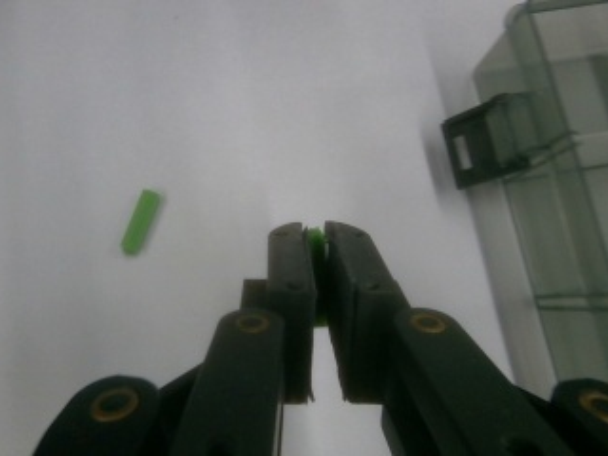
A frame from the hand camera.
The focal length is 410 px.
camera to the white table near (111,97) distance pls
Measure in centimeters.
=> about 16.4cm
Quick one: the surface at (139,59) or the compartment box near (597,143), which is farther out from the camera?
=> the surface at (139,59)
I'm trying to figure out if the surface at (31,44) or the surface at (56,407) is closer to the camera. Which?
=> the surface at (56,407)
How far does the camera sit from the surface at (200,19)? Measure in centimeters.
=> about 17.2cm
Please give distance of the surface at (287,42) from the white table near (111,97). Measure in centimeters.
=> about 7.7cm
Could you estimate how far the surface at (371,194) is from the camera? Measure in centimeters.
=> about 16.4cm
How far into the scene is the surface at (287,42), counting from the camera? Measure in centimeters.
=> about 17.3cm
